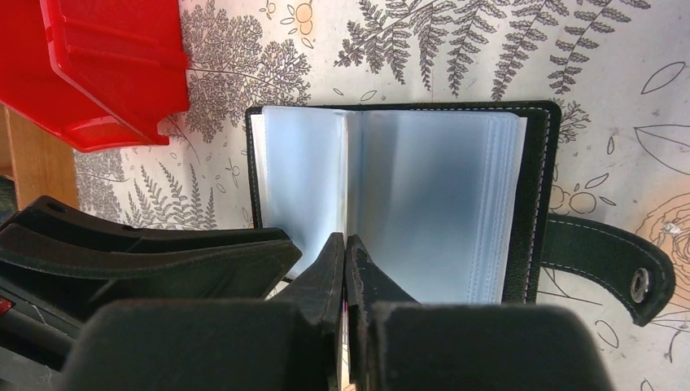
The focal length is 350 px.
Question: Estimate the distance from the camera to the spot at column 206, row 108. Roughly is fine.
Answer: The z-distance from the camera to the spot at column 206, row 108 is 24 centimetres.

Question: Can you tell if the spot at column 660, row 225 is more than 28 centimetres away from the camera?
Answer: No.

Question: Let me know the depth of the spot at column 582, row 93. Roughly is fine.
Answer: The spot at column 582, row 93 lies at roughly 12 centimetres from the camera.

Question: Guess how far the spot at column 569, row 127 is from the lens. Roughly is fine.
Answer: The spot at column 569, row 127 has a depth from the camera of 13 centimetres.

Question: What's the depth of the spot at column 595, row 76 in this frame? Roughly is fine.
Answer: Looking through the camera, the spot at column 595, row 76 is about 12 centimetres away.

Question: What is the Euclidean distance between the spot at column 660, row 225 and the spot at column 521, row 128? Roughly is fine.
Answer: The Euclidean distance from the spot at column 660, row 225 to the spot at column 521, row 128 measures 6 centimetres.

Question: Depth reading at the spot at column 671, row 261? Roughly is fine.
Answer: The distance between the lens and the spot at column 671, row 261 is 12 centimetres.

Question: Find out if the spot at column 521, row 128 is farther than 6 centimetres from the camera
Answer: Yes.

